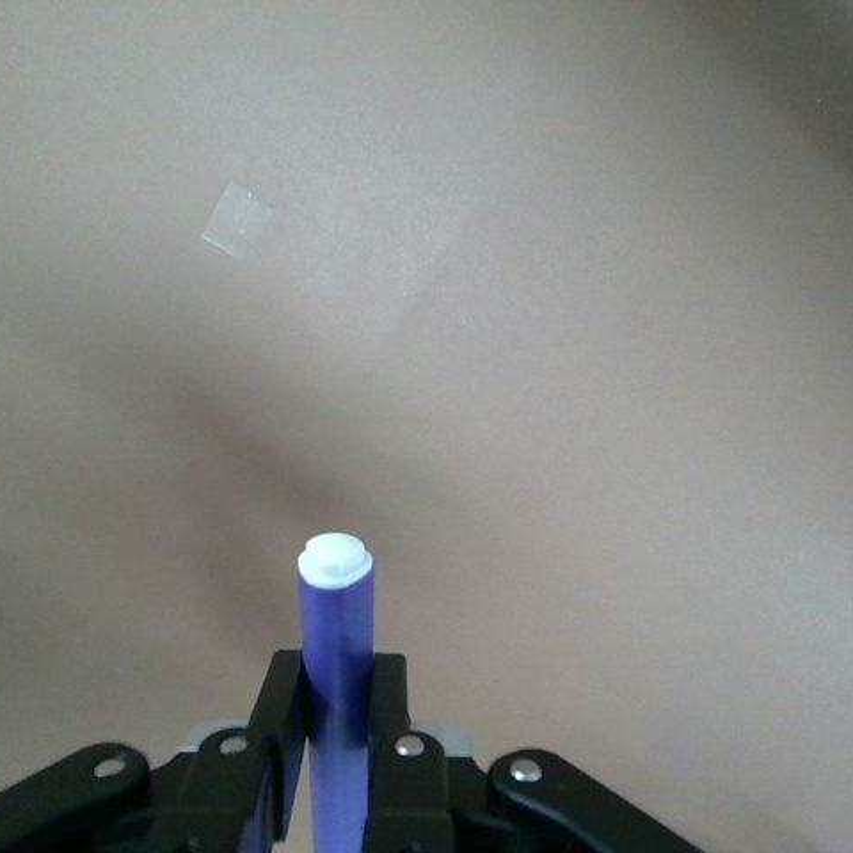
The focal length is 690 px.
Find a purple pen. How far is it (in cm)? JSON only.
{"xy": [336, 667], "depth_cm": 14.4}
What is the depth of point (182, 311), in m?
0.34
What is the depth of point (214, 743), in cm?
11.8
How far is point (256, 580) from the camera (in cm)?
38.2
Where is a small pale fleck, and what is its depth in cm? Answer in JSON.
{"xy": [235, 217], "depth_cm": 33.5}
